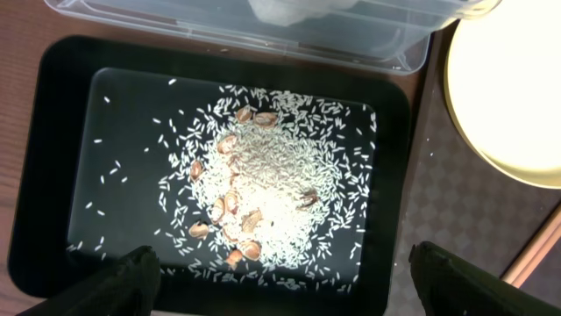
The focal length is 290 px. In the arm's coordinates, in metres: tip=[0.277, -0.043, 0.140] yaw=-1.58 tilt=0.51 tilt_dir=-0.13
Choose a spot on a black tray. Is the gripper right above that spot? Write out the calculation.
Black tray: pixel (46, 270)
Spot straight below the gripper: (269, 207)
Gap right in the image ≈ -0.171 m
Gap up in the image ≈ -0.047 m
Image right, in the arm's axes = (cos(yaw), sin(yaw)) = (cos(-1.58), sin(-1.58)) = (-0.009, -1.000)
Image up, in the arm's axes = (-sin(yaw), cos(yaw)) = (1.000, -0.009)
Move = gap right × image right + gap up × image up = -0.171 × (-0.009, -1.000) + (-0.047) × (1.000, -0.009) = (-0.045, 0.171) m
Goal = tip + move = (0.277, -0.043) + (-0.045, 0.171) = (0.232, 0.128) m
Distance to move = √((-0.045)² + 0.171²) = 0.177 m
Lined up (within 0.02 m)? 0.177 ≥ 0.02, so no
